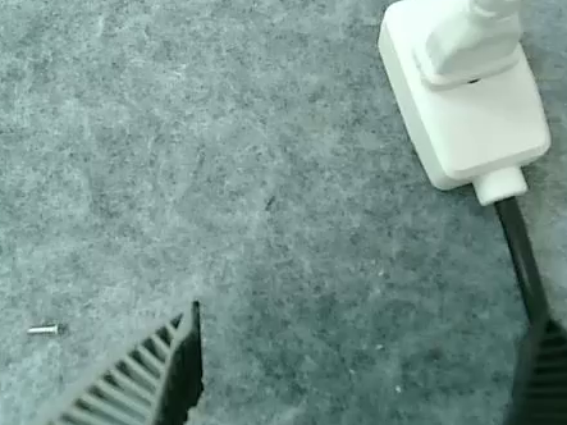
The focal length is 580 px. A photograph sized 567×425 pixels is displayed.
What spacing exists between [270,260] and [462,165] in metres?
0.05

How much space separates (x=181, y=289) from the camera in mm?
153

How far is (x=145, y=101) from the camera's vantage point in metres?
0.17

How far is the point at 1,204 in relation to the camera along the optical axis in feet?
0.53

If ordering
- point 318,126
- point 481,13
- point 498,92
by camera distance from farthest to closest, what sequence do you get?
point 318,126 → point 498,92 → point 481,13

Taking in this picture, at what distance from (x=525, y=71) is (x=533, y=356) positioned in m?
0.07

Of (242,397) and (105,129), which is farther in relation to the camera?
(105,129)

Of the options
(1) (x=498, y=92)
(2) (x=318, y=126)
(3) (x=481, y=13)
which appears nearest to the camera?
(3) (x=481, y=13)

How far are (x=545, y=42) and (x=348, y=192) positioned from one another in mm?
72

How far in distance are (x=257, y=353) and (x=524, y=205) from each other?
80mm

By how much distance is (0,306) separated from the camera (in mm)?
153

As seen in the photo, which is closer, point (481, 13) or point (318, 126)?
point (481, 13)

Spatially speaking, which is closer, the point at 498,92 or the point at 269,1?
the point at 498,92

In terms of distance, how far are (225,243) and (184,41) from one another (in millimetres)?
64

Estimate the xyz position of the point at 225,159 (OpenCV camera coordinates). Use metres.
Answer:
(-0.016, -0.015, 0.162)

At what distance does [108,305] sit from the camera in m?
0.15

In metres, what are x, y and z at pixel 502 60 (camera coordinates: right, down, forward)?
(0.052, -0.036, 0.140)

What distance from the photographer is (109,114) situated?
0.550ft

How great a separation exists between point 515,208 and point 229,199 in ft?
0.25

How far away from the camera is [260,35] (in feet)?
0.57

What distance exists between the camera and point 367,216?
15.6 centimetres

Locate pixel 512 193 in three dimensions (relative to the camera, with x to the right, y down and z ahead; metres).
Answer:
(0.057, -0.005, 0.146)

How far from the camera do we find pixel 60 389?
0.481 feet
